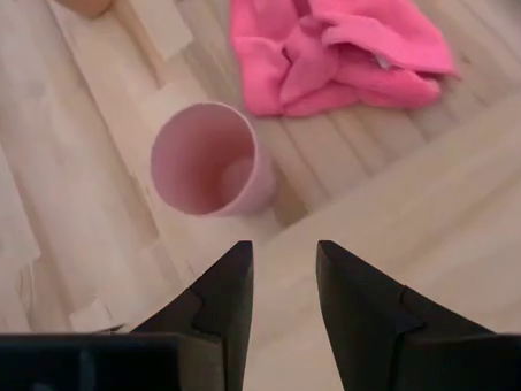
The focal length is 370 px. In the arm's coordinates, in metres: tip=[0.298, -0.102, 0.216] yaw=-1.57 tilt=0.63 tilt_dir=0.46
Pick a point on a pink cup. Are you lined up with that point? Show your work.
Pink cup: at (209, 160)
Where the gripper would land if it went straight down: (348, 262)
Gap right in the image: about -0.111 m
Gap up in the image: about 0.088 m
Image right, in the arm's axes = (cos(yaw), sin(yaw)) = (cos(-1.57), sin(-1.57)) = (0.001, -1.000)
Image up, in the arm's axes = (-sin(yaw), cos(yaw)) = (1.000, 0.001)
Move = gap right * image right + gap up * image up = -0.111 * (0.001, -1.000) + 0.088 * (1.000, 0.001) = (0.088, 0.111) m
New position = tip + move = (0.298, -0.102) + (0.088, 0.111) = (0.386, 0.009) m
Length of the move = sqrt(0.088^2 + 0.111^2) = 0.142 m
Lined up (within 0.02 m)? 0.142 >= 0.02, so no
